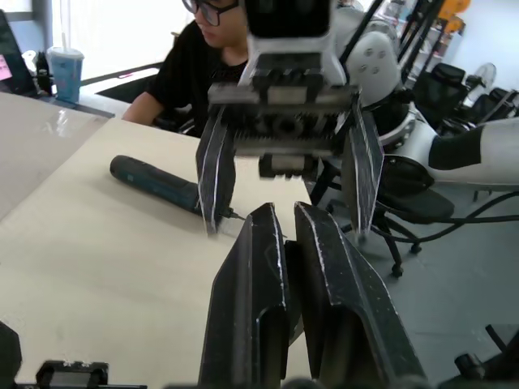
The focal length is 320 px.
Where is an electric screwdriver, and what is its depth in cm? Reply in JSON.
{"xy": [130, 170], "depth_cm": 43.6}
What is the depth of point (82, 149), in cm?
50.6
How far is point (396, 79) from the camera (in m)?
0.25
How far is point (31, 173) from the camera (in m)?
0.42
